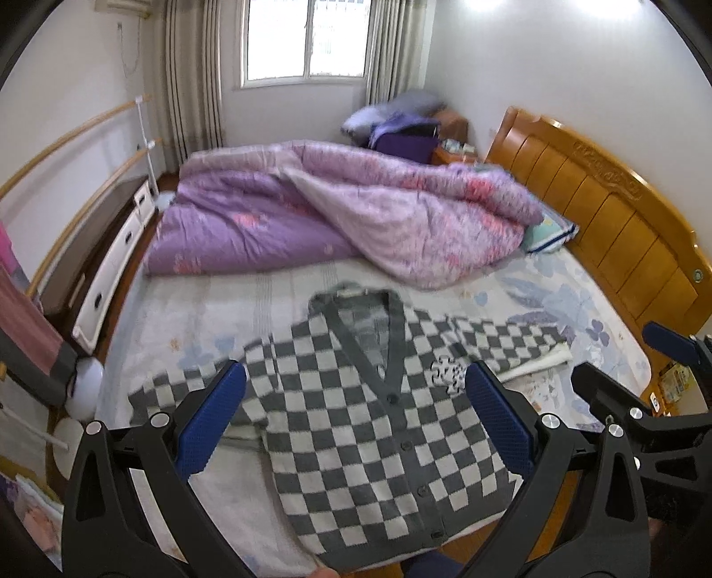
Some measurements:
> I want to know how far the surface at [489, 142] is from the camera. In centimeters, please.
184.0 centimeters
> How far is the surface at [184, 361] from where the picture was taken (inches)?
24.4 inches
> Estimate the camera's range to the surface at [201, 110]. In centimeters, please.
207.8 centimeters
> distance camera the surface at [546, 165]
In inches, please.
47.9 inches
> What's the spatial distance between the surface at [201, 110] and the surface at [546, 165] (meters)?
3.089 meters
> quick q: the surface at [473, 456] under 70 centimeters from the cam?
yep
